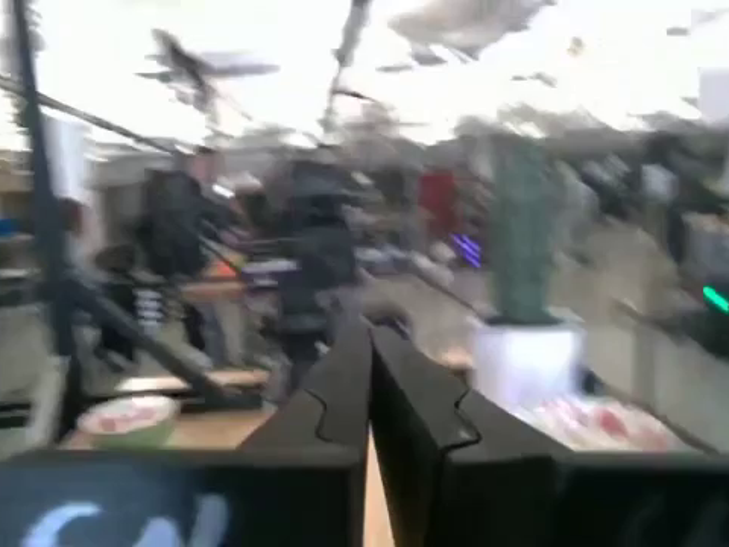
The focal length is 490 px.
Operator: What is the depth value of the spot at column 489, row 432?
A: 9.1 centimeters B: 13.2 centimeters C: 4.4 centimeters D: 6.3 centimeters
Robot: D: 6.3 centimeters
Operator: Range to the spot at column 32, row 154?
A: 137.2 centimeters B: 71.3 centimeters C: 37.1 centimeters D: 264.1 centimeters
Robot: B: 71.3 centimeters
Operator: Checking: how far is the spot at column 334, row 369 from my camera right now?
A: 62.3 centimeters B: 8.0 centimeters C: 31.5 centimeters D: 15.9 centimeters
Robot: B: 8.0 centimeters
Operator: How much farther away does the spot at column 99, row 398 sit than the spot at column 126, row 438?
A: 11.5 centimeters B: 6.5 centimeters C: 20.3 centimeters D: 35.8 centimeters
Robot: C: 20.3 centimeters
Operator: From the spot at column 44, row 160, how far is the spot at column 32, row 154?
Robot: 1.8 centimeters
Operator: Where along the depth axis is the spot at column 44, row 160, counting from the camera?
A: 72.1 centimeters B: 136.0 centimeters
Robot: A: 72.1 centimeters
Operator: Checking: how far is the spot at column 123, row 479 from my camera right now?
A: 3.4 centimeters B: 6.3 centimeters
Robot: A: 3.4 centimeters
